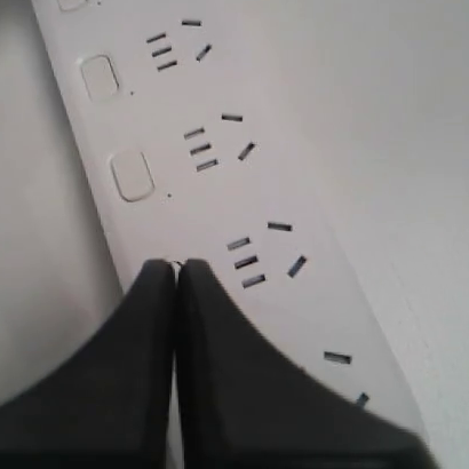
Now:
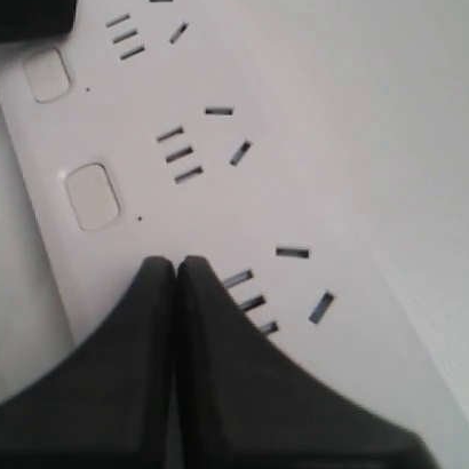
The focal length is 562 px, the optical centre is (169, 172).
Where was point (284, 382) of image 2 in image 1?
on the gripper
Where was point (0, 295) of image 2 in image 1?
[35, 170]
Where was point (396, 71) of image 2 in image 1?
[314, 31]
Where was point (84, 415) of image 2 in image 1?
on the gripper
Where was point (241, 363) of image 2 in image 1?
on the gripper
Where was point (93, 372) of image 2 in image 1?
on the gripper
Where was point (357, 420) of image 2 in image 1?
on the gripper
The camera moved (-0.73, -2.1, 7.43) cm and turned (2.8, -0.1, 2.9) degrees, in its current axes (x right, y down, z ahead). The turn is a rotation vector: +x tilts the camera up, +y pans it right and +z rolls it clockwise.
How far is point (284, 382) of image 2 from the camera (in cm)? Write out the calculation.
In image 1: it moves with the camera, so can't triangulate
Depth ≈ 7.1 cm
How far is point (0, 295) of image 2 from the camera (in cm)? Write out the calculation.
In image 1: (35, 170)
Lens distortion: small
Without the rotation = (35, 170) rotated by (-2.8, 0.1, -2.9) degrees = (37, 204)
Shift in y = 204 - 295 = -91 px
Pixels from centre = 204 - 172 = 32 px
Depth = (focal length × move down - pixels from centre × move ahead) / shift = (562 × (-2.1) - 32 × 7.43) / (-91) = (-1180.2 - 237.76) / (-91) = -1417.96 / (-91) = 15.6 cm
